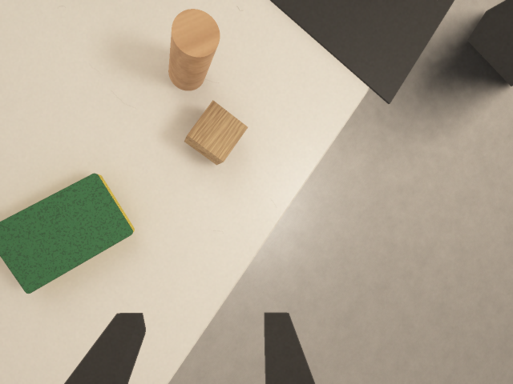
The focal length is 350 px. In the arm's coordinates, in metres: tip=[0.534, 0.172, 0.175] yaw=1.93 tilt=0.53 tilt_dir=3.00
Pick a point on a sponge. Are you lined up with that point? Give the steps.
Sponge: pixel (62, 232)
Where the gripper would land: (174, 234)
Offset right in the picture: about -0.086 m
Offset up in the picture: about 0.008 m
Picture right, in the arm's axes = (cos(yaw), sin(yaw)) = (cos(1.93), sin(1.93)) = (-0.352, 0.936)
Picture up, in the arm's axes = (-sin(yaw), cos(yaw)) = (-0.936, -0.352)
Move = offset right * picture right + offset up * picture up = -0.086 * (-0.352, 0.936) + 0.008 * (-0.936, -0.352) = (0.023, -0.083) m
Target = tip + move = (0.534, 0.172) + (0.023, -0.083) = (0.557, 0.089) m
Distance to move = sqrt(0.023^2 + (-0.083)^2) = 0.086 m
Lined up (within 0.02 m)? 0.086 >= 0.02, so no
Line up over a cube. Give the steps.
Cube: pixel (216, 134)
Where the gripper would land: (174, 234)
Offset right in the picture: about 0.033 m
Offset up in the picture: about 0.087 m
Picture right, in the arm's axes = (cos(yaw), sin(yaw)) = (cos(1.93), sin(1.93)) = (-0.352, 0.936)
Picture up, in the arm's axes = (-sin(yaw), cos(yaw)) = (-0.936, -0.352)
Move = offset right * picture right + offset up * picture up = 0.033 * (-0.352, 0.936) + 0.087 * (-0.936, -0.352) = (-0.093, 0.000) m
Target = tip + move = (0.534, 0.172) + (-0.093, 0.000) = (0.441, 0.172) m
Distance to move = sqrt((-0.093)^2 + 0.000^2) = 0.093 m
Already lined up (within 0.02 m)? 0.093 >= 0.02, so no
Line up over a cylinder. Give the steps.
Cylinder: pixel (191, 48)
Where the gripper would land: (174, 234)
Offset right in the picture: about 0.009 m
Offset up in the picture: about 0.138 m
Picture right, in the arm's axes = (cos(yaw), sin(yaw)) = (cos(1.93), sin(1.93)) = (-0.352, 0.936)
Picture up, in the arm's axes = (-sin(yaw), cos(yaw)) = (-0.936, -0.352)
Move = offset right * picture right + offset up * picture up = 0.009 * (-0.352, 0.936) + 0.138 * (-0.936, -0.352) = (-0.132, -0.040) m
Target = tip + move = (0.534, 0.172) + (-0.132, -0.040) = (0.402, 0.132) m
Distance to move = sqrt((-0.132)^2 + (-0.040)^2) = 0.138 m
Already lined up (within 0.02 m)? 0.138 >= 0.02, so no
